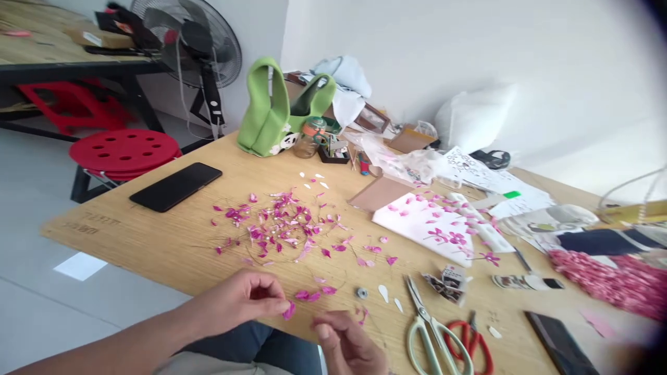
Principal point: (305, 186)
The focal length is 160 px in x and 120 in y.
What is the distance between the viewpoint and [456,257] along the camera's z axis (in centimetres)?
40.4

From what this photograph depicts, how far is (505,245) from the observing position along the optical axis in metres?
0.475

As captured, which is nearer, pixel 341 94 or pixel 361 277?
pixel 361 277

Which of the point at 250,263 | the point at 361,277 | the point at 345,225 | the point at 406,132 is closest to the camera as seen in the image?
the point at 250,263

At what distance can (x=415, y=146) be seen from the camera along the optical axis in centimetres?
73.0

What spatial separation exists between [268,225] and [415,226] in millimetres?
373

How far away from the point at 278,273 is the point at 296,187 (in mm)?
256

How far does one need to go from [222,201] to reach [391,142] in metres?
0.806

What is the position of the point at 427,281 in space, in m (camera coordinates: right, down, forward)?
(0.262, 0.270, 0.349)

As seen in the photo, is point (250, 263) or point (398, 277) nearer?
point (250, 263)

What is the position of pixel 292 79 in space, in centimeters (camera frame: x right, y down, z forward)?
(-4.1, -48.7, 55.6)

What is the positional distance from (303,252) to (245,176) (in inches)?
11.11

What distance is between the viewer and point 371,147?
23.40 inches

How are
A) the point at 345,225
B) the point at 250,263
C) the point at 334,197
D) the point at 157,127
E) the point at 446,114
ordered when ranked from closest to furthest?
the point at 250,263 < the point at 345,225 < the point at 334,197 < the point at 446,114 < the point at 157,127

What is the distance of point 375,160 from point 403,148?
337 mm

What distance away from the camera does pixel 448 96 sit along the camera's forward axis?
84.5cm

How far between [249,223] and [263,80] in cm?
38.2

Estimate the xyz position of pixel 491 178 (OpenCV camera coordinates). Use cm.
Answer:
(87.4, -5.2, 76.3)

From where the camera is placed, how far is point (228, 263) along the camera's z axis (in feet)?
0.934

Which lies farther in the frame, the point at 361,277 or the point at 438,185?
the point at 438,185

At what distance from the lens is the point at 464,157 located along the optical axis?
791 millimetres

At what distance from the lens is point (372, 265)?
343 millimetres

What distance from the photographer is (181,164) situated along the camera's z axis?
40.8 centimetres
